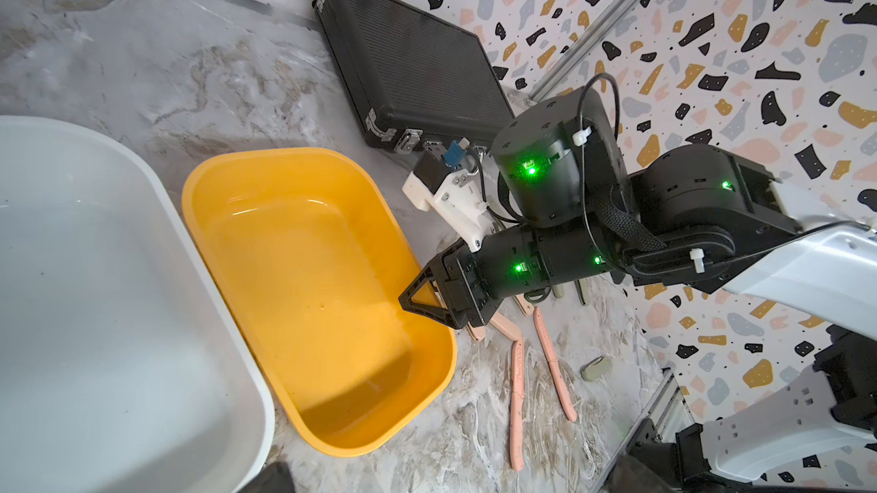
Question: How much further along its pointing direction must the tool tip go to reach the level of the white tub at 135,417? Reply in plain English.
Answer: 4 inches or so.

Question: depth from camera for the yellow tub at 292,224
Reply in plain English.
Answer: Somewhere near 13 inches.

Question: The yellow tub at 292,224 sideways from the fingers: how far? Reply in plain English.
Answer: From here, 6 inches to the left.

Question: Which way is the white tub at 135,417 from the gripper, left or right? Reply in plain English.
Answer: Confirmed: left.

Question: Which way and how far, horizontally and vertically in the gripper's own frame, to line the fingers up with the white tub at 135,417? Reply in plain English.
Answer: Move 9 inches to the left and 3 inches down.

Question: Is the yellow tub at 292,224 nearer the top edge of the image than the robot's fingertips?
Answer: Yes.

